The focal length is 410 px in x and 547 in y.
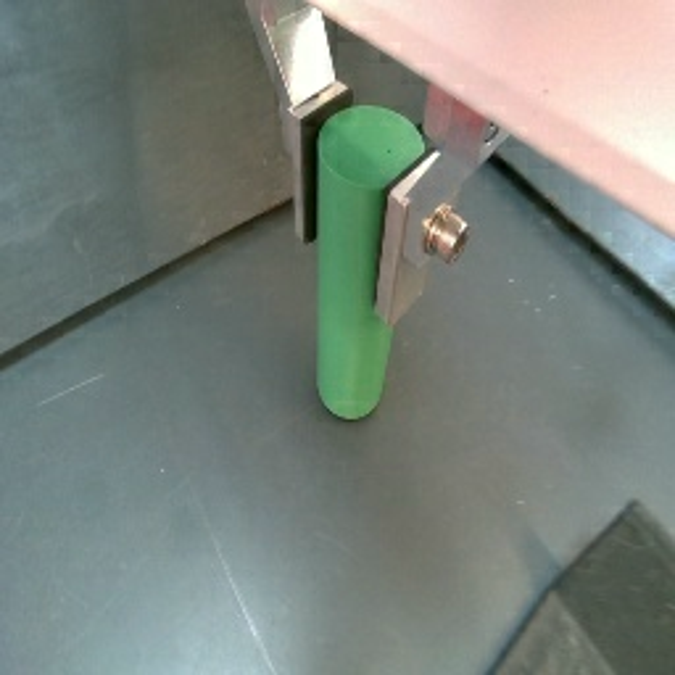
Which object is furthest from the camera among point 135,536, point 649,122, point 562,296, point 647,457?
point 562,296

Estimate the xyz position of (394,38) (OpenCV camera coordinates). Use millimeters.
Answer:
(12, -41, 75)

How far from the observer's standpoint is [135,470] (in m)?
0.184

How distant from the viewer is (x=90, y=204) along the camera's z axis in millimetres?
209

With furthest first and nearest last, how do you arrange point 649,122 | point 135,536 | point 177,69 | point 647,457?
point 177,69 > point 647,457 > point 135,536 > point 649,122

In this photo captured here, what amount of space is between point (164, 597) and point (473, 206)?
0.243m

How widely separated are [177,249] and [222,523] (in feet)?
0.388

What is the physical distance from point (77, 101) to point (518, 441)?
24.9 cm

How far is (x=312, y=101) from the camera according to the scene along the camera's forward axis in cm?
12.9

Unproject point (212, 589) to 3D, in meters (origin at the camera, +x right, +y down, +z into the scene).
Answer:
(-0.047, 0.074, 0.164)

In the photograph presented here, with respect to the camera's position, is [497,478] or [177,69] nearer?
[497,478]

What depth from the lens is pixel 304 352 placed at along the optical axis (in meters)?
0.217

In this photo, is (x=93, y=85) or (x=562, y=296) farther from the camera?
(x=562, y=296)

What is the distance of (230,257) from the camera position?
0.800 ft

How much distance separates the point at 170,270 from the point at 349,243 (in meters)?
0.145

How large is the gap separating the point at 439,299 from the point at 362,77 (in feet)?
0.394

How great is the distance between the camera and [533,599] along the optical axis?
6.57 inches

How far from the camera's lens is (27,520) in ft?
0.564

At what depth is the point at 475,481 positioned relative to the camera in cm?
18.9

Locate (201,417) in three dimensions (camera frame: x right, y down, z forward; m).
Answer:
(-0.061, 0.028, 0.197)

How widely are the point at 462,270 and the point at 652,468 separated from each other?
119 millimetres

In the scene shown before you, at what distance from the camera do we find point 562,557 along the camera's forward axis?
17.5 cm
